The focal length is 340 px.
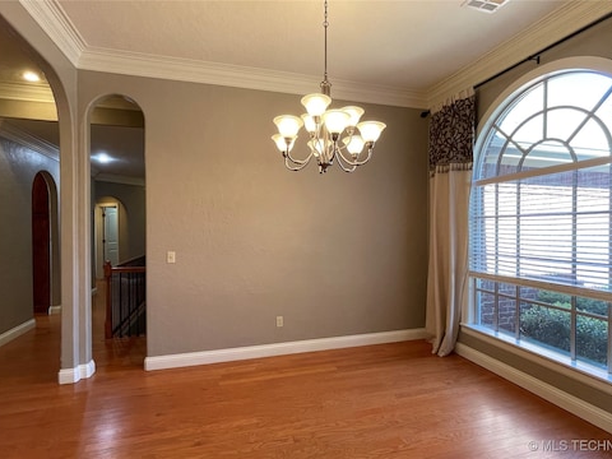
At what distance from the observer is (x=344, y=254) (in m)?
4.06

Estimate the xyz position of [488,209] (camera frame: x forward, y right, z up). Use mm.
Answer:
(3516, 1904, 206)

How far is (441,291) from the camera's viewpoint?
391 centimetres

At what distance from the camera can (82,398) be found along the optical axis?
2889 millimetres

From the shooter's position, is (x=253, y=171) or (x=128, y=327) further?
(x=128, y=327)

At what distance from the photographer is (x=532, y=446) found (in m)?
2.20

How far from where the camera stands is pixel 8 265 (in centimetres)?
444

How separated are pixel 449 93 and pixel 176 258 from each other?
11.5 feet

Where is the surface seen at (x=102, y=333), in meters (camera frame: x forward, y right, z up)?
(4.72, -2.74, -1.40)

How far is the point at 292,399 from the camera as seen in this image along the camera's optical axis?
9.32ft

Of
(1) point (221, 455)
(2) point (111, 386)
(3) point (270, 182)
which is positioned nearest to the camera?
(1) point (221, 455)

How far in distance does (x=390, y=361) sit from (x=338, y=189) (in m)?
1.98

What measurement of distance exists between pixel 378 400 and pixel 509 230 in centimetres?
202

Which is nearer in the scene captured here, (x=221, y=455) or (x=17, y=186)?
(x=221, y=455)

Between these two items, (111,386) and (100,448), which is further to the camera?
(111,386)

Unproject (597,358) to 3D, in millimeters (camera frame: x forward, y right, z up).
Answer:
(2547, 2213, -981)

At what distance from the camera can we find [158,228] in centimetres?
346

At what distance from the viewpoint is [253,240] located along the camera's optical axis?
12.2 feet

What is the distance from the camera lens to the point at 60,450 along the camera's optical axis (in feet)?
7.31

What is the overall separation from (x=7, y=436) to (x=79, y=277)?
1305mm

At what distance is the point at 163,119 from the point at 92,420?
2.67 meters

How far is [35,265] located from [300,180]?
499 cm

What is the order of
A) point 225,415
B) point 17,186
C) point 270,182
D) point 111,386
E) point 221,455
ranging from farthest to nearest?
point 17,186
point 270,182
point 111,386
point 225,415
point 221,455
